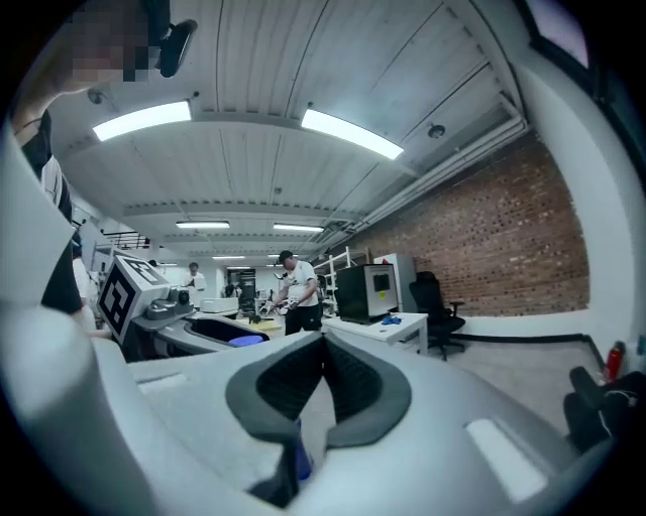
Q: So is point <366, 207> further from the camera than 1m, would you say? Answer yes or no.
A: yes
Q: Point <240, 275> — depth (metres)? Roughly is fine.
A: 4.2m
Q: When you look at this picture and think about how far things are from the camera, which would you say is nearer, the bottle located at <244, 340> or point <446, 249>?
A: the bottle located at <244, 340>
Q: How far would I have to move to get from the bottle located at <244, 340> to point <263, 153> in a straight line (metres)? Roughly is fine.
A: 2.4m
Q: Camera distance of point <231, 150> (metres)? Roughly is fine.
A: 1.6m
